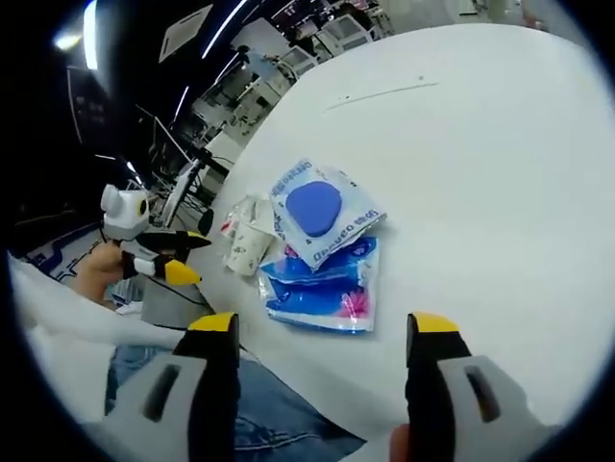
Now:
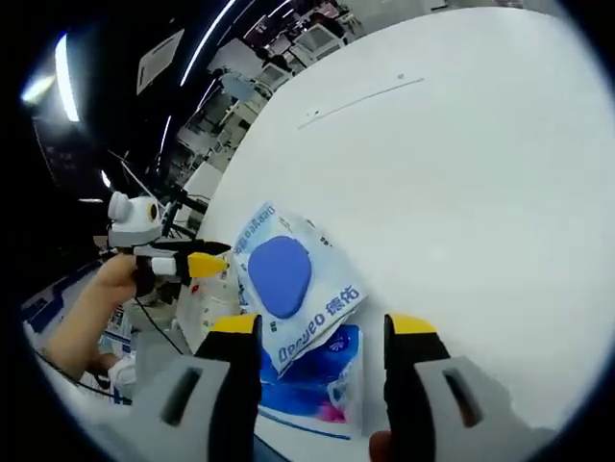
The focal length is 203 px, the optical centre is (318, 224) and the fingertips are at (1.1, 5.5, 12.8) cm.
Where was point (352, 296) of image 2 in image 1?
[374, 215]
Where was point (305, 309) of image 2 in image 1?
[335, 228]
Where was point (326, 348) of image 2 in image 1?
[351, 253]
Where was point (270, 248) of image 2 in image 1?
[307, 190]
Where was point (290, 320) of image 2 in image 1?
[323, 236]
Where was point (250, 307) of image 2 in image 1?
[285, 232]
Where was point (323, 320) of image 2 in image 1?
[352, 228]
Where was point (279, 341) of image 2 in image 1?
[313, 249]
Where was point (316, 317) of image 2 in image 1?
[347, 227]
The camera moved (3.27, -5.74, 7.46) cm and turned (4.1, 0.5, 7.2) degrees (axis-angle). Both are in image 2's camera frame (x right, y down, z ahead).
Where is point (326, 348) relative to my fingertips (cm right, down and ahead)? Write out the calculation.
In image 1: (351, 253)
Lens distortion: too large to triangulate
Estimated depth ~ 14.2 cm
Right of the camera ~ 0.6 cm
Down from the camera ~ 10.1 cm
Offset = (right, down, depth) - fingertips = (0.6, 10.1, 14.2) - (1.1, 5.5, 12.8) = (-0.5, 4.6, 1.4) cm
Between the fingers? no
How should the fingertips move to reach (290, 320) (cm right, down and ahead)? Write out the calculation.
In image 1: (323, 236)
Lens distortion: too large to triangulate
Estimated depth ~ 17.0 cm
Right of the camera ~ -2.5 cm
Down from the camera ~ 8.9 cm
Offset = (right, down, depth) - fingertips = (-2.5, 8.9, 17.0) - (1.1, 5.5, 12.8) = (-3.6, 3.4, 4.2) cm
Between the fingers? no
